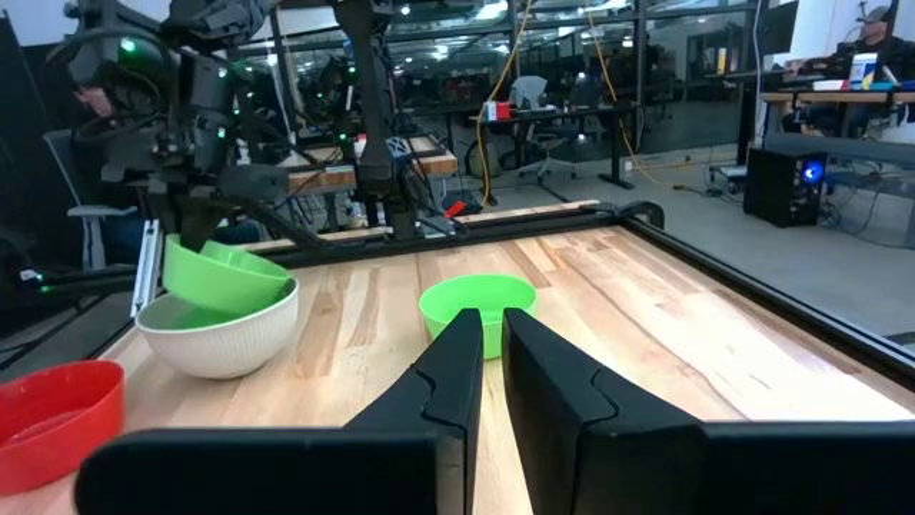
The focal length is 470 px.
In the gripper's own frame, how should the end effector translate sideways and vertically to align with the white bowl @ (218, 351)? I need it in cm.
23.2 left, then 17.2 down
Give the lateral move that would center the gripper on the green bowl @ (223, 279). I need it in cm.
23.7 left
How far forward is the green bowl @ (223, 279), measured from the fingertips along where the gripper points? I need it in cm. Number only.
31.2
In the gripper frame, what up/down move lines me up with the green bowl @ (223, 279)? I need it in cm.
11.8 down
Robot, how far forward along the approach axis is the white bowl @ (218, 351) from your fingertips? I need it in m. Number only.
0.271
